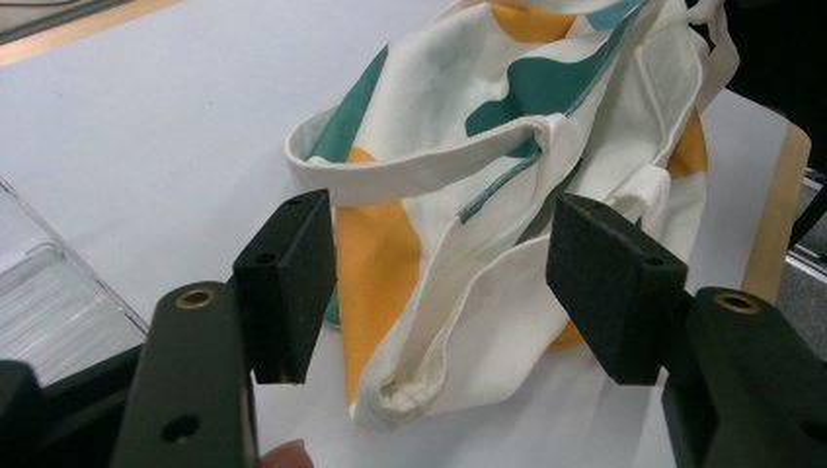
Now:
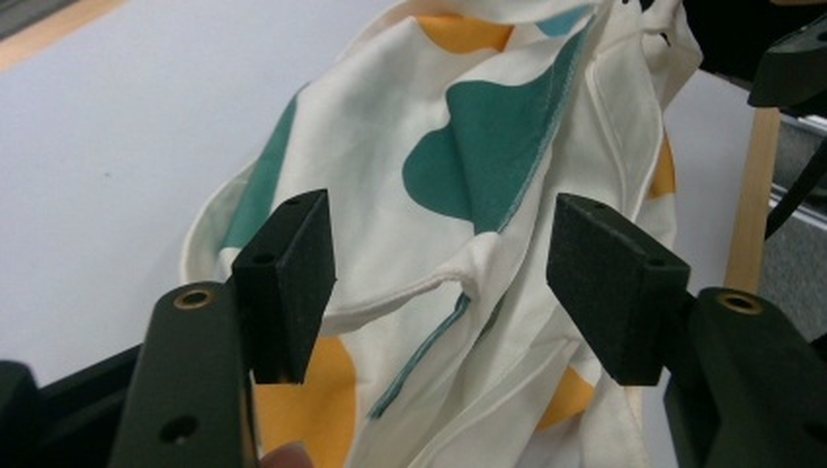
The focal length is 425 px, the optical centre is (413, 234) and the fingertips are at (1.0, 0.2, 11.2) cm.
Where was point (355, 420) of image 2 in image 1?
[414, 290]
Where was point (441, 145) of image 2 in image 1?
[499, 110]
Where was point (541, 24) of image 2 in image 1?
[596, 20]
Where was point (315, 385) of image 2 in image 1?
[388, 252]
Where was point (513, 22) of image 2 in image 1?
[575, 13]
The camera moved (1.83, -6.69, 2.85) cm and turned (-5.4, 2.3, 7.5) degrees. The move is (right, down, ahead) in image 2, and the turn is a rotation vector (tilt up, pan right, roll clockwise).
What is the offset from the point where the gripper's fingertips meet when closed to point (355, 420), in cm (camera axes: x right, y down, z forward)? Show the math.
Match in image 1: (414, 290)
Lens distortion: small
With the camera's turn undone = (414, 290) rotated by (5.4, -2.3, -7.5) degrees = (402, 250)
Parallax in y = 250 - 420 = -170 px
Pixels from centre = 250 - 234 = 16 px
Depth = (focal length · move down - pixels from centre · move ahead) / parallax = (425 · (-6.69) - 16 · 2.85) / (-170) = (-2843.25 - 45.6) / (-170) = -2888.85 / (-170) = 17.0 cm
Right of the camera = (x - centre x) · depth / focal length = (355 - 413) · 17.0 / 425 = -2.3 cm
Down from the camera = (y - centre y) · depth / focal length = (420 - 234) · 17.0 / 425 = 7.4 cm
From the fingertips = (right, down, depth) - fingertips = (-2.3, 7.4, 17.0) - (1.0, 0.2, 11.2) = (-3.3, 7.2, 5.8) cm
Between the fingers? no
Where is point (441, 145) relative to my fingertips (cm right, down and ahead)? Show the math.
Match in image 1: (499, 110)
Lens distortion: small
With the camera's turn undone = (499, 110) rotated by (5.4, -2.3, -7.5) degrees = (464, 57)
Parallax in y = 57 - 145 = -88 px
Pixels from centre = 57 - 234 = -177 px
Depth = (focal length · move down - pixels from centre · move ahead) / parallax = (425 · (-6.69) - (-177) · 2.85) / (-88) = (-2843.25 - (-504.45)) / (-88) = -2338.8 / (-88) = 26.6 cm
Right of the camera = (x - centre x) · depth / focal length = (441 - 413) · 26.6 / 425 = 1.8 cm
Down from the camera = (y - centre y) · depth / focal length = (145 - 234) · 26.6 / 425 = -5.6 cm
From the fingertips = (right, down, depth) - fingertips = (1.8, -5.6, 26.6) - (1.0, 0.2, 11.2) = (0.8, -5.8, 15.4) cm
Between the fingers? no
